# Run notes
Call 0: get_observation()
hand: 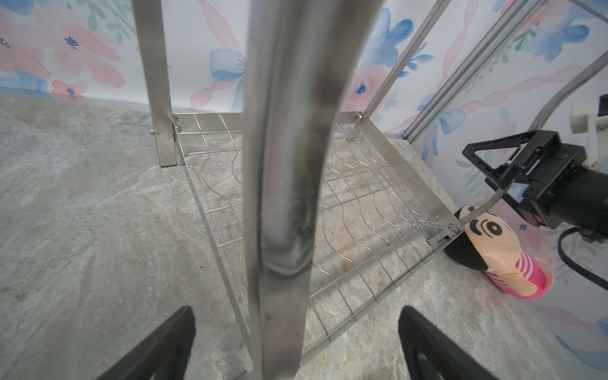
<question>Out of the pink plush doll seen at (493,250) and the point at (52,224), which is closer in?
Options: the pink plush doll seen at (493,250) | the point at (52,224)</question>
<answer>the point at (52,224)</answer>
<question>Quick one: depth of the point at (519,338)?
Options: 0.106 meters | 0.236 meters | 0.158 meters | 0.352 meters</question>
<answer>0.352 meters</answer>
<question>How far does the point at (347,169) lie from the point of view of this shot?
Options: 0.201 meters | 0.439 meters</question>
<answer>0.439 meters</answer>
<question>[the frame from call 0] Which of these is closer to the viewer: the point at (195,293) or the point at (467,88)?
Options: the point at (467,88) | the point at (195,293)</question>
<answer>the point at (195,293)</answer>
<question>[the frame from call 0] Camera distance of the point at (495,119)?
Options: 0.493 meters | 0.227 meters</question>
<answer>0.493 meters</answer>
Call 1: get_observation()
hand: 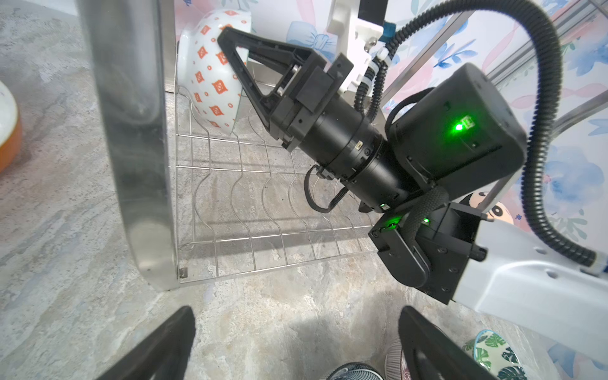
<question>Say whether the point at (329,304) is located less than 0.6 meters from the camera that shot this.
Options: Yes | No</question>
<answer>Yes</answer>
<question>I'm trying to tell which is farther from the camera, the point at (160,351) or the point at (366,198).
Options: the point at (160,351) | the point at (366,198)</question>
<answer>the point at (366,198)</answer>
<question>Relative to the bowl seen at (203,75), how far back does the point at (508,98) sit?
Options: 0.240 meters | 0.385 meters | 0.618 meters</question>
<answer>0.385 meters</answer>
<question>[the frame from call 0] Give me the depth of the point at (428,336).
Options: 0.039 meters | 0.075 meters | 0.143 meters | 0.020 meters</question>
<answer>0.075 meters</answer>
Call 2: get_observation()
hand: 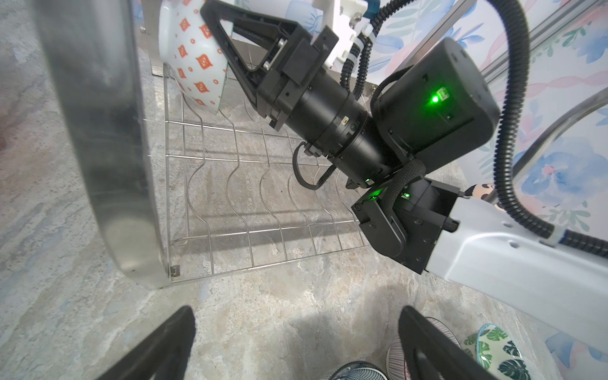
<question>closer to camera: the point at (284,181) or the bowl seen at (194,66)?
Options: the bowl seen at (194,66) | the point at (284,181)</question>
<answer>the bowl seen at (194,66)</answer>
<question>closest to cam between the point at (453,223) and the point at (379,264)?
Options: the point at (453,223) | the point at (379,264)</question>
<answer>the point at (453,223)</answer>
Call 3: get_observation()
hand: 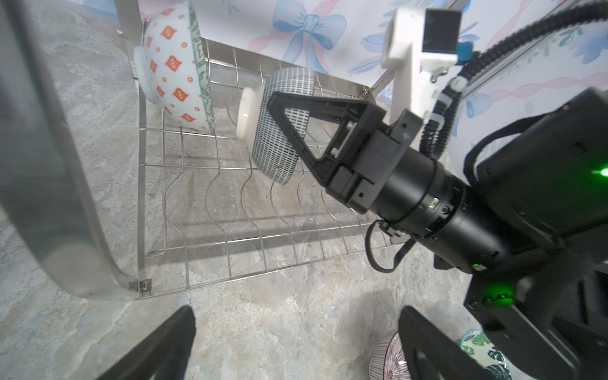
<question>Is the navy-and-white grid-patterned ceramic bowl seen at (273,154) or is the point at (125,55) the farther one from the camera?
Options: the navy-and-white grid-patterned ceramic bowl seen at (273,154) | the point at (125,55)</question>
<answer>the point at (125,55)</answer>
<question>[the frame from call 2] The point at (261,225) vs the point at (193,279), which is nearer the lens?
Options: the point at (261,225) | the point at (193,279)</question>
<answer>the point at (193,279)</answer>
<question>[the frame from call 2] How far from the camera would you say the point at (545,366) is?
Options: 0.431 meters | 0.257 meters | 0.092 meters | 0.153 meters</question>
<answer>0.431 meters</answer>
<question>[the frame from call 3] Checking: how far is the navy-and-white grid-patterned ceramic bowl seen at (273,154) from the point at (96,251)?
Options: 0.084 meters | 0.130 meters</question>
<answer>0.130 meters</answer>
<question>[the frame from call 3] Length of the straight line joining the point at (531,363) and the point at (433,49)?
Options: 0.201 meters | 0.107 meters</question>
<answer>0.201 meters</answer>
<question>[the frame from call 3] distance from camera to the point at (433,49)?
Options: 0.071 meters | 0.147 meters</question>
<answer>0.147 meters</answer>
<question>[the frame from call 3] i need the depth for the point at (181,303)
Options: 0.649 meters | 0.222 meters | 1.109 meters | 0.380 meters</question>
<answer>0.222 meters</answer>
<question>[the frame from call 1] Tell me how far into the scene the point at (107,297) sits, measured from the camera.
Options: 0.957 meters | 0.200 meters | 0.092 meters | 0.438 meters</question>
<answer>0.200 meters</answer>
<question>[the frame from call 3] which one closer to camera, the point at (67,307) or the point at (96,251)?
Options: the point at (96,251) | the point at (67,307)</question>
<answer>the point at (96,251)</answer>
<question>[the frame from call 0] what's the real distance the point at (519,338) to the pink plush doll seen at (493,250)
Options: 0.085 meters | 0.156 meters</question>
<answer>0.156 meters</answer>
